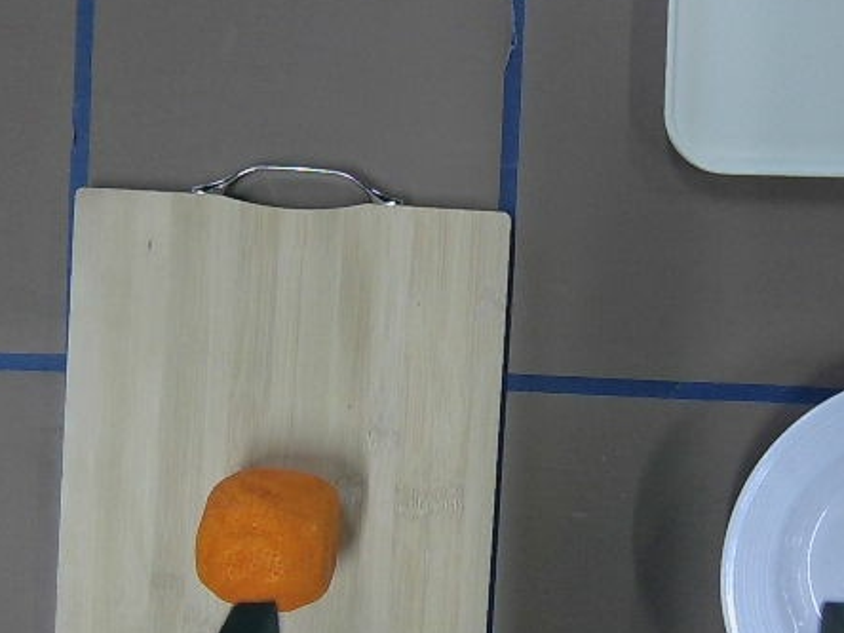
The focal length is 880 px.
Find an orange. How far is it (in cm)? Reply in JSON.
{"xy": [270, 537], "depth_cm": 42.7}
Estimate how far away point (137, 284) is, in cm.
49.1
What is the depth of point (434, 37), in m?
0.493
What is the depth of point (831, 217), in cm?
49.4
